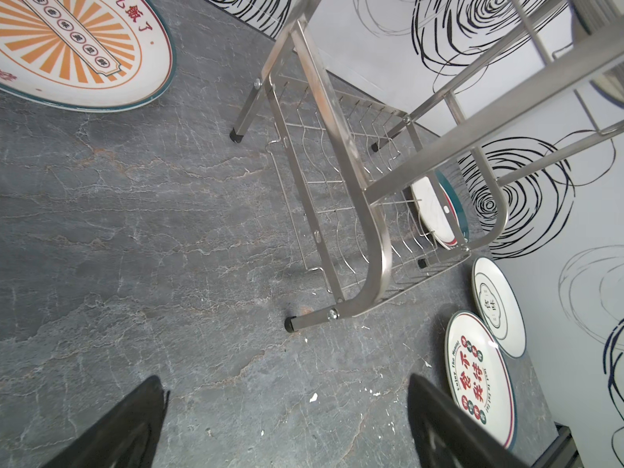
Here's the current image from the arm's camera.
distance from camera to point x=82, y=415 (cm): 16.3
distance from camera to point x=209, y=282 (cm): 24.6
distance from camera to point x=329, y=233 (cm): 37.9
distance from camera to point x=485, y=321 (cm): 52.3
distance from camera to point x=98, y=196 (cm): 21.0
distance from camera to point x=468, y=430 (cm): 7.0
